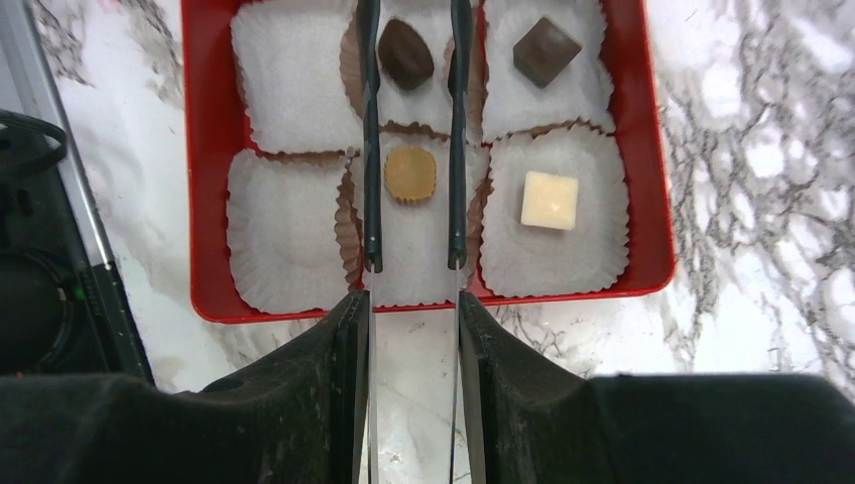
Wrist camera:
<question>If this photo were turned upside down, which would then appear lower in it: the tan round chocolate located at 410,163 or the dark chocolate located at 547,49? Return JSON.</question>
<answer>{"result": "the dark chocolate"}</answer>
<question>A bar sliding in from the left side of the image would reach which one last, the dark chocolate located at 547,49 or the tan round chocolate located at 410,163? Return JSON.</question>
<answer>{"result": "the dark chocolate"}</answer>
<question>If objects were handed over in order from the top of the image to the bottom, which of the dark chocolate located at 547,49 or the tan round chocolate located at 410,163 would be handed over last? Return JSON.</question>
<answer>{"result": "the tan round chocolate"}</answer>
<question>From the camera's view, to catch the dark chocolate located at 547,49 before it topples sideways into the tan round chocolate located at 410,163, put the support on its right or left side? Return JSON.</question>
<answer>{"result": "left"}</answer>
